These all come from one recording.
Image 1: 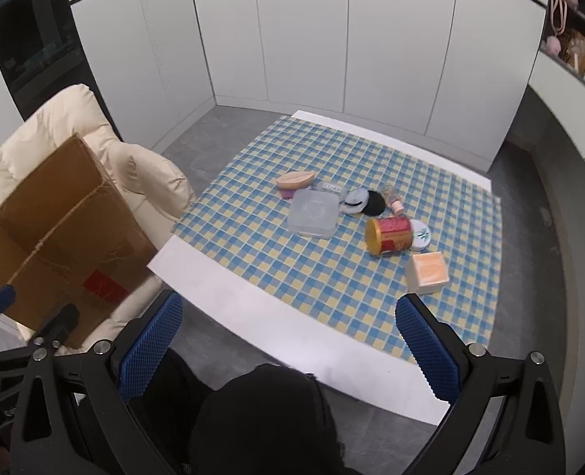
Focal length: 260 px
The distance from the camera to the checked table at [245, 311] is 35.9 cm.
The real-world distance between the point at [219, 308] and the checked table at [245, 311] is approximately 4.1 cm.
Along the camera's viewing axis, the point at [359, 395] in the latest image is 28.6 cm out.
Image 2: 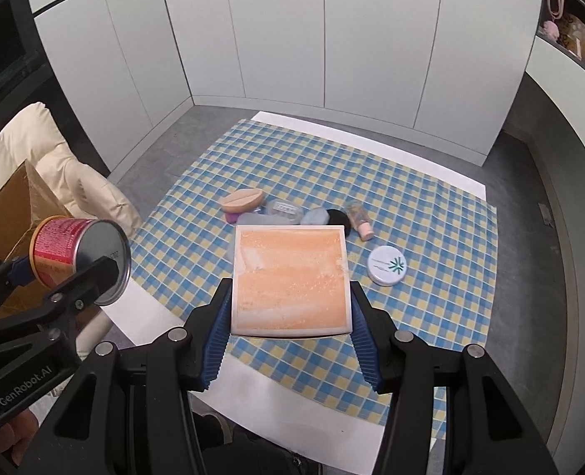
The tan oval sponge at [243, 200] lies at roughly 37.8 cm from the camera.
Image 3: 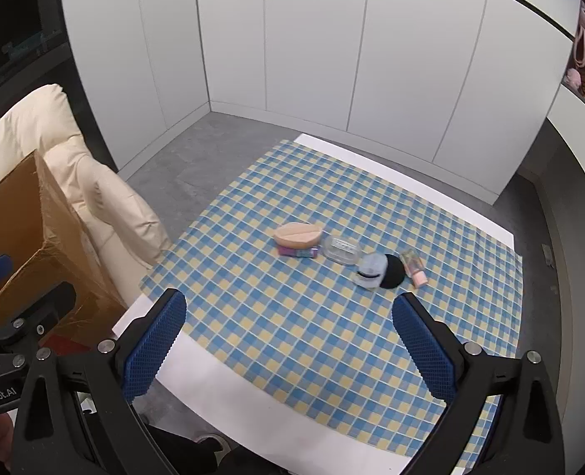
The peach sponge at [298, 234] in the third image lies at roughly 35.5 cm from the camera.
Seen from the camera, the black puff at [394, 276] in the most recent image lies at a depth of 34.7 cm.
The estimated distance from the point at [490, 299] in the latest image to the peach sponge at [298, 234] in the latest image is 35.0 cm.
